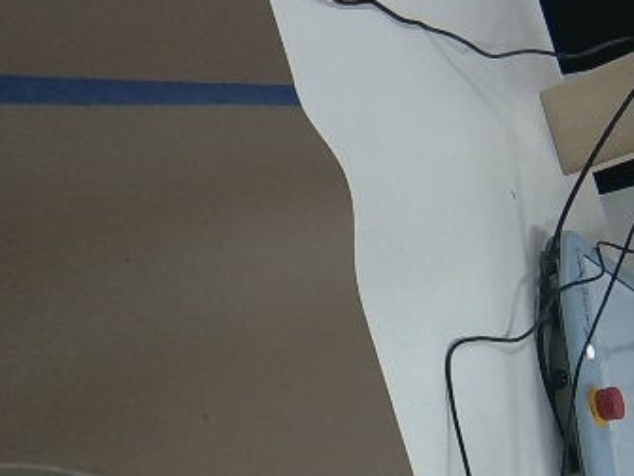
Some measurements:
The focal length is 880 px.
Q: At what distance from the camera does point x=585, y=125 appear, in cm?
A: 91.8 cm.
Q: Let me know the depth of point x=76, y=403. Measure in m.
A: 0.259 m.
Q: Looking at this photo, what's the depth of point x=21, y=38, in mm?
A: 286 mm.
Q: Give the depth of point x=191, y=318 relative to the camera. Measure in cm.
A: 30.8 cm.
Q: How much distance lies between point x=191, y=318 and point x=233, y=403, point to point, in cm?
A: 3.4 cm.
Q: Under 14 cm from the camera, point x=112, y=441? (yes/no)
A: No.
